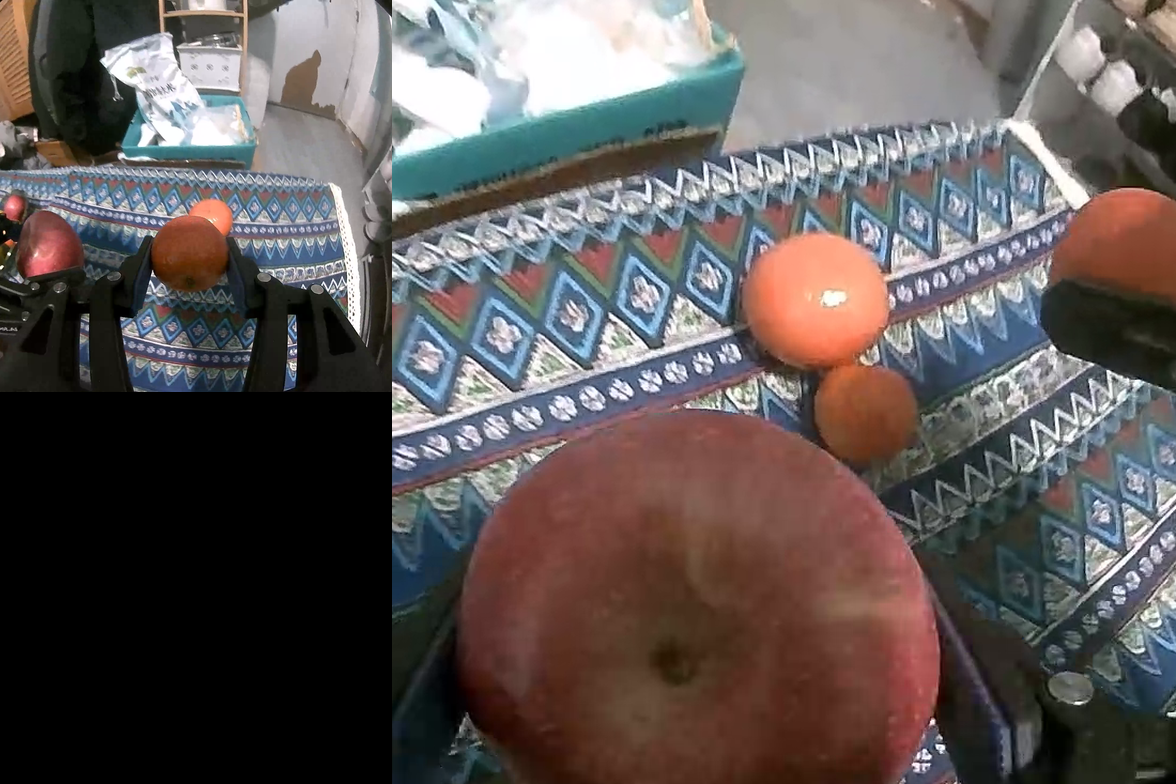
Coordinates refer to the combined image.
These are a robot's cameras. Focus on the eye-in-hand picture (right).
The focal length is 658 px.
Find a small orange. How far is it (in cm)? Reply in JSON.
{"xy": [866, 412], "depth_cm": 27.2}
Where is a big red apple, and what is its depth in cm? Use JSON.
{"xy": [700, 639], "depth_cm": 7.3}
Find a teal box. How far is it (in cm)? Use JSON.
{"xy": [507, 153], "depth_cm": 40.6}
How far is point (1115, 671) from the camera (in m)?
0.247
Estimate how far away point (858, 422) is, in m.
0.272
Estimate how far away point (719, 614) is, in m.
0.075
